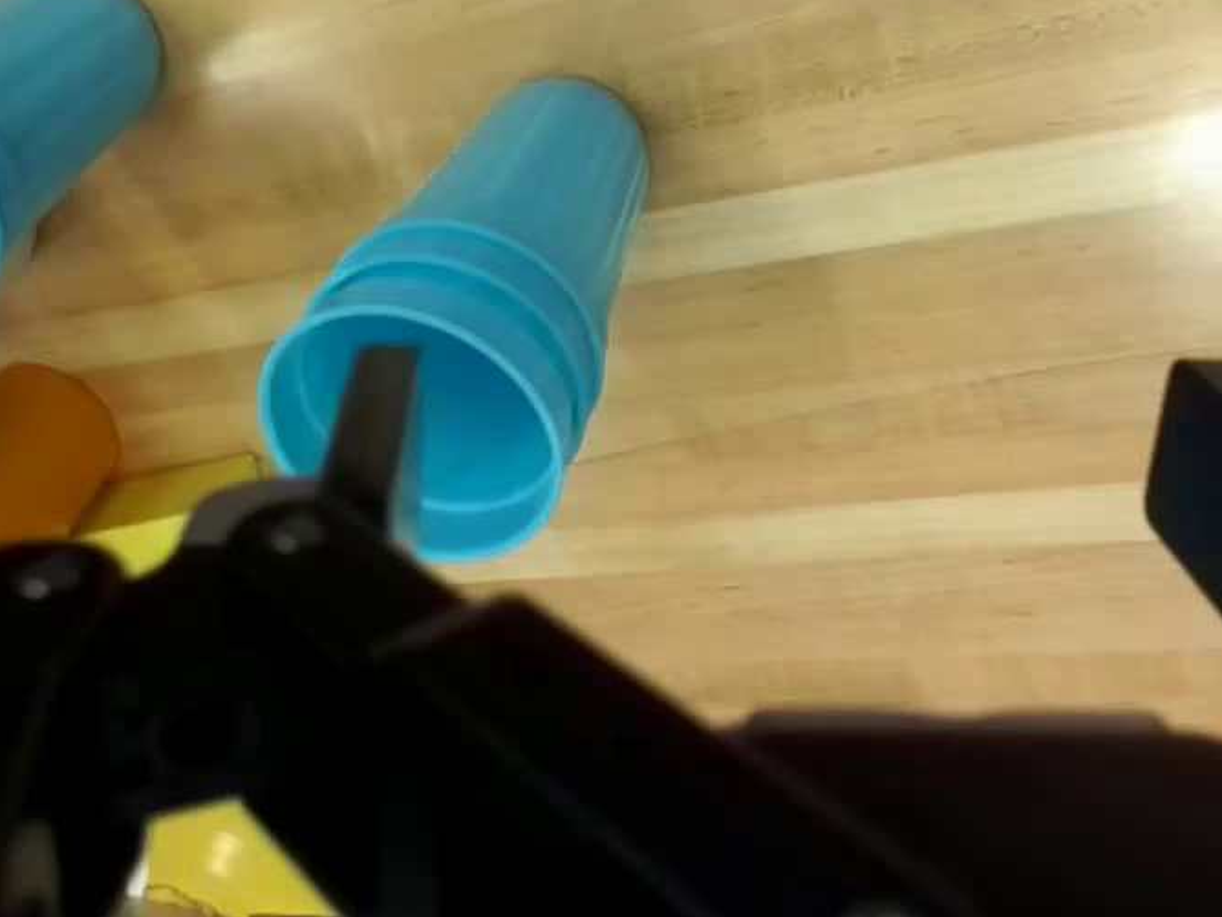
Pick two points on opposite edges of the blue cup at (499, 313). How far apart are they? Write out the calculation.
Real size ≈ 6.6 cm
Endpoints: (372, 234), (602, 378)
Apparent size = √((602 − 372)² + (378 − 234)²) = 271 px
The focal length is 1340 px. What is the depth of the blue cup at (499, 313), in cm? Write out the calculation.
Distance from the camera = focal length × real size / apparent size = 1340 × 6.6 / 271 = 32.6 cm
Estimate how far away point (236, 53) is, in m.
0.456
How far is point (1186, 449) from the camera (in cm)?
15.3
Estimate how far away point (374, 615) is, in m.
0.101
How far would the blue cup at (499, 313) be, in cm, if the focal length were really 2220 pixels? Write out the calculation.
Distance from the camera = focal length × real size / apparent size = 2220 × 6.6 / 271 = 54.1 cm
